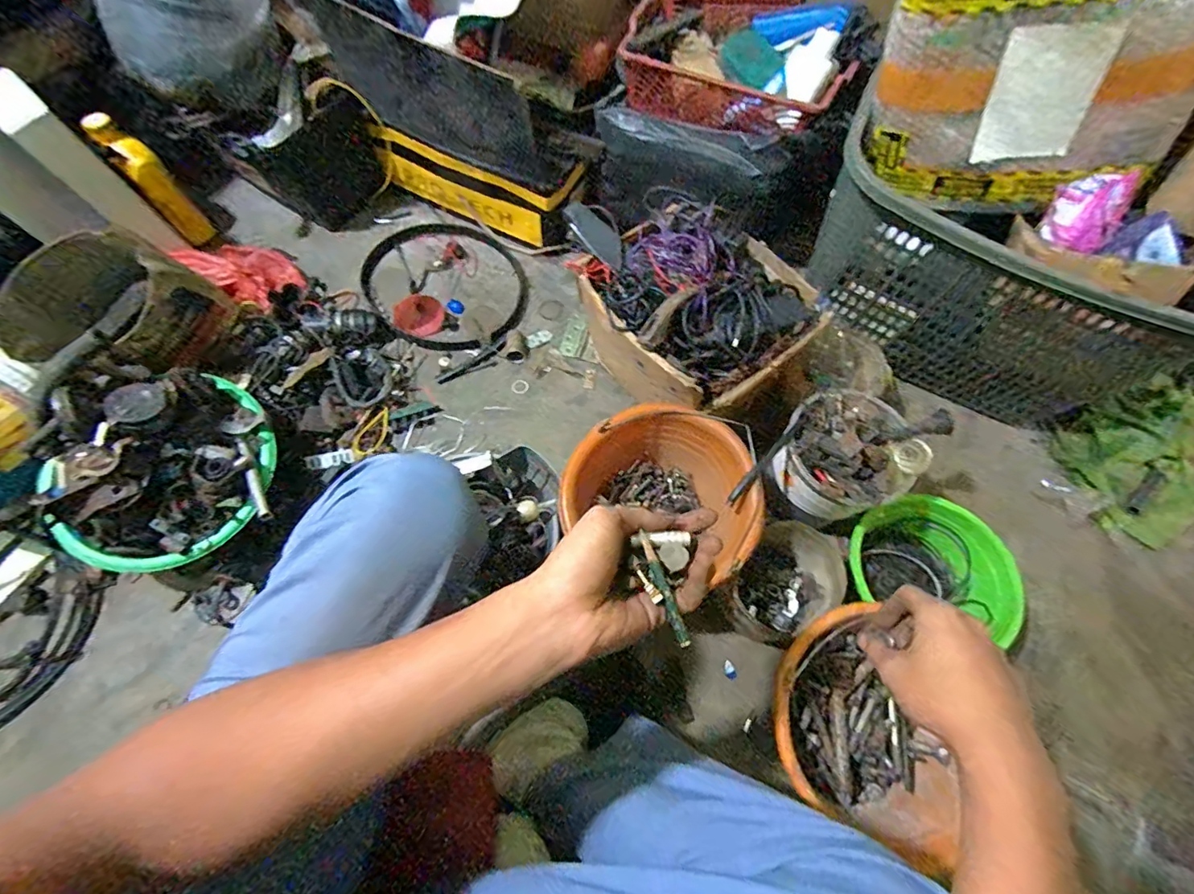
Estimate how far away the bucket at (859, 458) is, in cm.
71.7
